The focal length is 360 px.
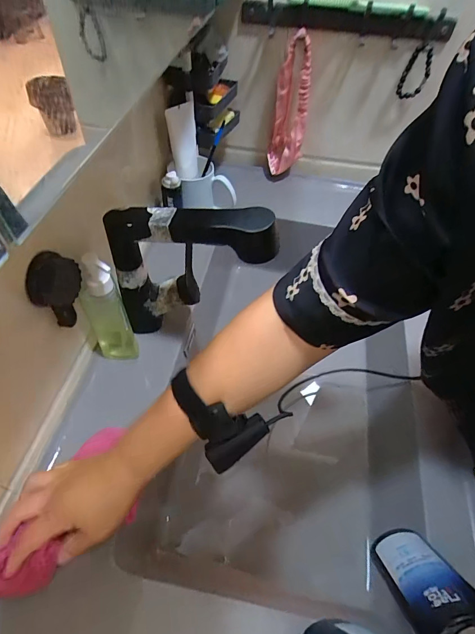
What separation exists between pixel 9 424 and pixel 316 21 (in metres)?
0.676

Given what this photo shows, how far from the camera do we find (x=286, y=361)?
330 millimetres

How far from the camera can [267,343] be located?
1.064ft

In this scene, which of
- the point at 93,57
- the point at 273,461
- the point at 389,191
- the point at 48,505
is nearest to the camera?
the point at 389,191

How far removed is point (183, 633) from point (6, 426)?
27.5cm

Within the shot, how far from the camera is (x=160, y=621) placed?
36.1 centimetres

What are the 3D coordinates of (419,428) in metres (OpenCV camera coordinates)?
(0.231, 0.141, 0.461)

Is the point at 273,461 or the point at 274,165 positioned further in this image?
the point at 274,165

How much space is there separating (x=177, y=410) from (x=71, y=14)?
69.3 centimetres

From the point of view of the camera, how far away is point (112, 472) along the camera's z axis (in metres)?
0.337

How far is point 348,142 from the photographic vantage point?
27.98 inches

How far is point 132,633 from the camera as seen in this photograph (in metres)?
0.350

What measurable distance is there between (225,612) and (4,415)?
1.009 ft

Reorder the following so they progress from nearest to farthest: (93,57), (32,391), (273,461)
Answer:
(32,391)
(273,461)
(93,57)

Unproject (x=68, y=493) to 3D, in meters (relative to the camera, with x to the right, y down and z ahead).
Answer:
(-0.155, 0.162, 0.334)

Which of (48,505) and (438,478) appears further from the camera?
(438,478)

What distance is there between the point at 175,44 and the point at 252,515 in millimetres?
844

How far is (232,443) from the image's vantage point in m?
0.368

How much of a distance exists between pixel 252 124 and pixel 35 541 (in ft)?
2.404

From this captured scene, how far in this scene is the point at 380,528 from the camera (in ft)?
1.574

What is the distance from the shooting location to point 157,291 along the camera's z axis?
48.8cm

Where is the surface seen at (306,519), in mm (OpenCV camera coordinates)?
(98, 289, 518)

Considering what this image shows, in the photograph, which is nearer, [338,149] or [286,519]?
[286,519]
